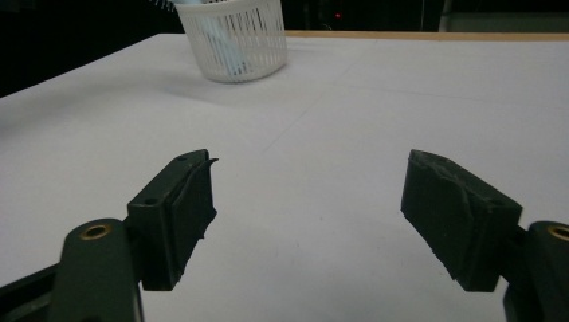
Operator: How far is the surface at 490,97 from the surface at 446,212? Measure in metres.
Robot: 0.230 metres
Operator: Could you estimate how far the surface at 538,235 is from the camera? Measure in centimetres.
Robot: 6.2 centimetres
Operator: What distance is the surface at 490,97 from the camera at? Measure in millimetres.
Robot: 253 millimetres
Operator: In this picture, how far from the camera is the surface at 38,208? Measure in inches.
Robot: 9.1 inches
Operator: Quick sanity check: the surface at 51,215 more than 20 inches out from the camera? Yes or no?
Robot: no
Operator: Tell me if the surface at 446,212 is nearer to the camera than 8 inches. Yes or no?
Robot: yes
